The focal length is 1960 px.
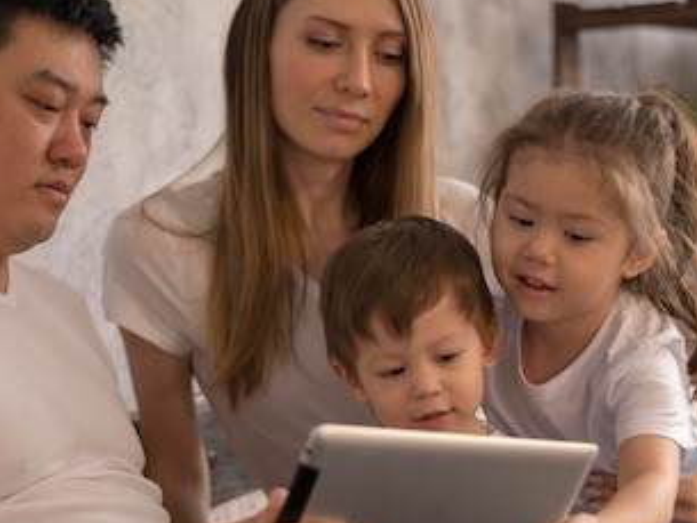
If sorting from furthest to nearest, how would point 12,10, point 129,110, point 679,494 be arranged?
point 129,110, point 679,494, point 12,10

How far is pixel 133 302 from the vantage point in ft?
7.95

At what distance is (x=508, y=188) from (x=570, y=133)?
92 mm

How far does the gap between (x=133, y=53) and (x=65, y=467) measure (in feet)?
3.32

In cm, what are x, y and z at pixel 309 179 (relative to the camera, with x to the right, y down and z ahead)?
(-5, -10, 247)

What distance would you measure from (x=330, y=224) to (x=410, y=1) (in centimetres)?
30

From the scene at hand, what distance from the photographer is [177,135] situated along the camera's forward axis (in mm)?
2898

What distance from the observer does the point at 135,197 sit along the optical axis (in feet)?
9.26

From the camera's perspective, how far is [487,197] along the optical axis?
8.11 feet

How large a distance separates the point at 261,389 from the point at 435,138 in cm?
38

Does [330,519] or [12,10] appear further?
[12,10]

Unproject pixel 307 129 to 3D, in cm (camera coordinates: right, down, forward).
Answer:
(-5, -16, 238)

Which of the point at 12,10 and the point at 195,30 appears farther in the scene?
the point at 195,30

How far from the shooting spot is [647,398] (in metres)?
2.13

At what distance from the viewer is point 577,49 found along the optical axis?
12.8 feet

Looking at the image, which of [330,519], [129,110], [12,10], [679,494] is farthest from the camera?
[129,110]

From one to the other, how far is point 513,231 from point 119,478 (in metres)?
0.52

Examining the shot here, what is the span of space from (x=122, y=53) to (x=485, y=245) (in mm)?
612

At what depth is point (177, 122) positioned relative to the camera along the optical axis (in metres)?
2.90

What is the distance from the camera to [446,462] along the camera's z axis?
63.2 inches

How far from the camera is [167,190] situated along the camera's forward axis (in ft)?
8.18

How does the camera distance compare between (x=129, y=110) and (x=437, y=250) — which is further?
(x=129, y=110)

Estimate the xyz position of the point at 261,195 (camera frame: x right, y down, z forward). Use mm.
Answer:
(-106, -81, 2399)
